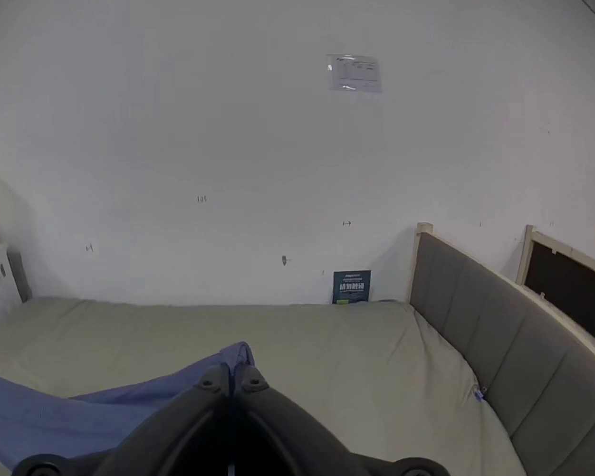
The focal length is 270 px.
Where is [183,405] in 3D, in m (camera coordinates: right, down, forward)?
(-0.034, 0.054, 0.069)

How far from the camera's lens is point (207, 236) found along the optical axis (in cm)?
113.7

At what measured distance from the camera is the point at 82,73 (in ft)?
2.740

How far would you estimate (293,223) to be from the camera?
46.28 inches

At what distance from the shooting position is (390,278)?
1.312 m

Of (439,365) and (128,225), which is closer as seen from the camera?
(439,365)

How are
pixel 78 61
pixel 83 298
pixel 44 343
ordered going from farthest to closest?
pixel 83 298, pixel 78 61, pixel 44 343

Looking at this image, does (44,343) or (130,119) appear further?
(130,119)

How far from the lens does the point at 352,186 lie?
1.170 meters

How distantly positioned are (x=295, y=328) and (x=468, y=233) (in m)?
1.075

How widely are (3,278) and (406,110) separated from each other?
2451mm

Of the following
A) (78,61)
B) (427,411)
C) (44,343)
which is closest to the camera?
(427,411)

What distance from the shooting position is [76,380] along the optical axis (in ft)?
1.857

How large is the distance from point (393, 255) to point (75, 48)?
6.174 ft

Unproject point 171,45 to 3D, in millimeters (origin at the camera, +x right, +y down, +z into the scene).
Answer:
(-487, -854, 892)

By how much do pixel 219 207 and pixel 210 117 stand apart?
38.9cm

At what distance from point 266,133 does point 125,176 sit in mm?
652

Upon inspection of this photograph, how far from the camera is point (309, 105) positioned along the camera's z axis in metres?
1.057

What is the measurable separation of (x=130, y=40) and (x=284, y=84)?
74.2 cm

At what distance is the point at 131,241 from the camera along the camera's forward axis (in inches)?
42.77

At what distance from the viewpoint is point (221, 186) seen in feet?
3.579

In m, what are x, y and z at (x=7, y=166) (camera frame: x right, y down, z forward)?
(-1.567, -0.455, 0.848)
